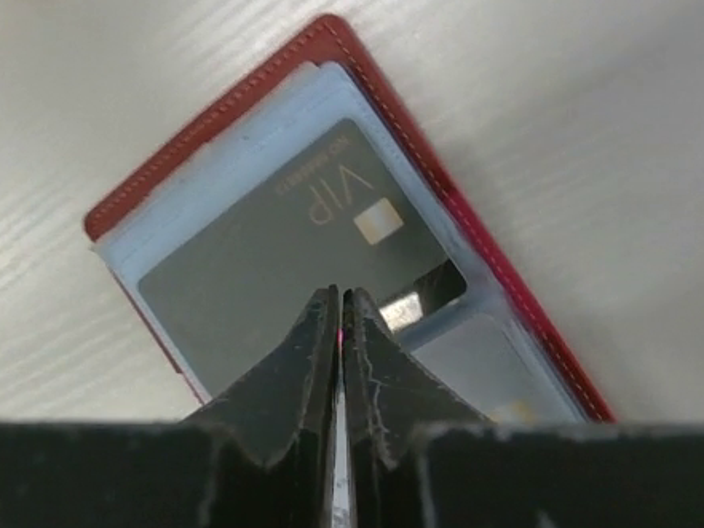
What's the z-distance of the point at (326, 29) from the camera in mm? 179 millimeters
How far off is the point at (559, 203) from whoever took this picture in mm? 172 millimeters
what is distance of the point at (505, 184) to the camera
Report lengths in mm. 175 millimeters
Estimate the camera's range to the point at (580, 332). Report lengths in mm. 178 millimeters
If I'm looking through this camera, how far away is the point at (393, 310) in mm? 184 millimeters
